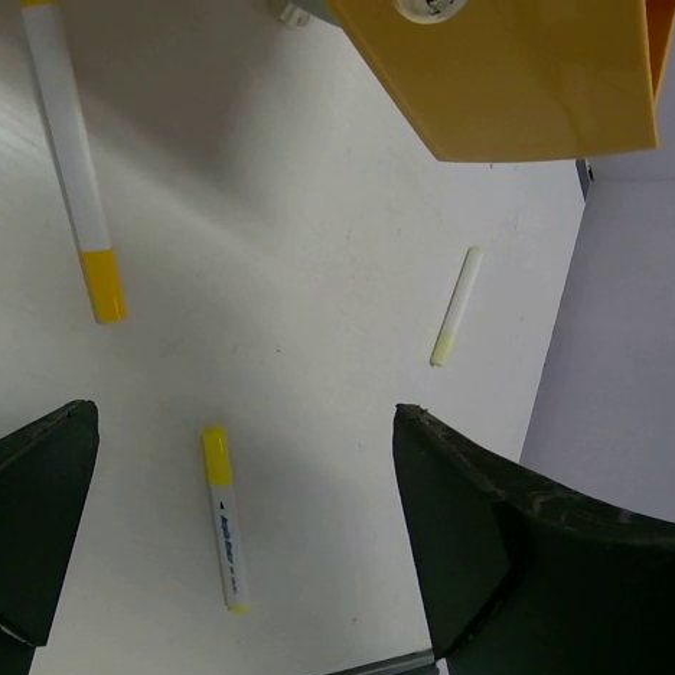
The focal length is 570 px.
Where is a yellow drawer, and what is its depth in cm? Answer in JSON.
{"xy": [505, 72], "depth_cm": 17.2}
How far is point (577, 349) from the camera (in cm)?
84.6
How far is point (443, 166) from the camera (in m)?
0.463
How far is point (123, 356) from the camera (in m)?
0.253
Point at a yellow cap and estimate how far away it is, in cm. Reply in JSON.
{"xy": [218, 457], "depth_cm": 30.2}
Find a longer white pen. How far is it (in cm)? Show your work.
Pixel: (72, 159)
Edge pixels: (55, 164), (90, 156)
Size in pixels = sqrt((90 - 55)^2 + (164 - 156)^2) = 36 px
Actual size ≈ 1.3 cm
Depth = focal length * actual size / size in pixels = 570 * 1.3 / 36 = 20.6 cm
